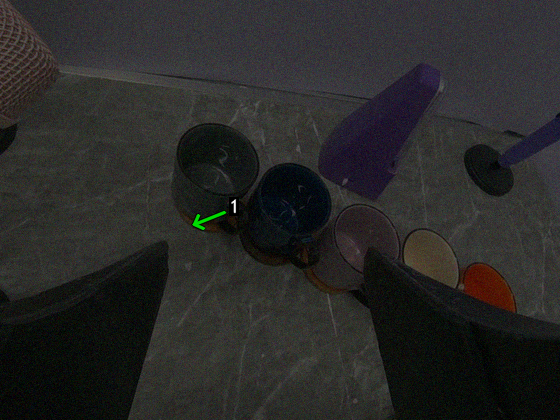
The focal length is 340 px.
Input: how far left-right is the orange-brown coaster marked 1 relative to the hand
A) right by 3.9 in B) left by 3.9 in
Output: B)
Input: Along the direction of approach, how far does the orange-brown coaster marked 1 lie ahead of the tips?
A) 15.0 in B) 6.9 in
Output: B)
